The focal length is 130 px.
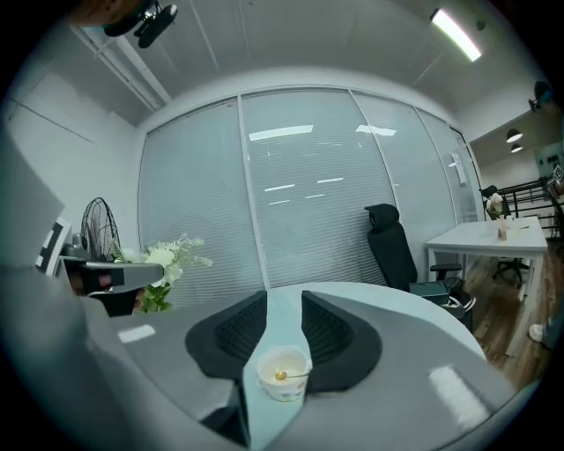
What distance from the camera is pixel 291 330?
0.385m

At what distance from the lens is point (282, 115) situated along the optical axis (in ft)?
2.966

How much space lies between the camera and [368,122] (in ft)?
2.987

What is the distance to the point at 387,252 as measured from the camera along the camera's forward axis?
2.143ft

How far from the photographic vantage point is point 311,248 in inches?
33.04

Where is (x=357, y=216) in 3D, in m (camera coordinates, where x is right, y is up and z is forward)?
(0.522, 0.062, 0.856)

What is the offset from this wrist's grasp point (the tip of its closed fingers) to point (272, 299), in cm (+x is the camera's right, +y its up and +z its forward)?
(-4.4, -33.8, 54.5)

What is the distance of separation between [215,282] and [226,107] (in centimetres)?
145.7

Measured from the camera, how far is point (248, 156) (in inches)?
34.56

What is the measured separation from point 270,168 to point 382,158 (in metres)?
0.923

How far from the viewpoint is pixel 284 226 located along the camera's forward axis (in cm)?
84.8

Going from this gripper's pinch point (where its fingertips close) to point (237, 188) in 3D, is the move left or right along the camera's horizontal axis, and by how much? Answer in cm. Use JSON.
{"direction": "left", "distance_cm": 29.9}

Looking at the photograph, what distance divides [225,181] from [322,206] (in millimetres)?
696

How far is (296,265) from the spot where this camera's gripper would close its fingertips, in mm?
760

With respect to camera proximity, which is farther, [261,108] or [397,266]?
[261,108]

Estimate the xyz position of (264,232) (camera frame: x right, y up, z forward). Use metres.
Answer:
(-0.112, -0.050, 0.846)

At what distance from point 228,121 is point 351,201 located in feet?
3.829

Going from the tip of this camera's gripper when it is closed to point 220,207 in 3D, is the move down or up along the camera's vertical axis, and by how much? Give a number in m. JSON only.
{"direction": "up", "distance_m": 0.174}

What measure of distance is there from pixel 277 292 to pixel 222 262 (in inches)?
16.02

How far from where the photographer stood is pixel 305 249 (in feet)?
2.751

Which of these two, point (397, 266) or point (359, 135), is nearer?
point (397, 266)

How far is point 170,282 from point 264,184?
77.0cm

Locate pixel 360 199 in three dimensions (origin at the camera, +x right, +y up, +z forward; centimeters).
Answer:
(56.0, 18.3, 86.3)

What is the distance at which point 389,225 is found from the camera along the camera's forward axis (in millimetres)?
753
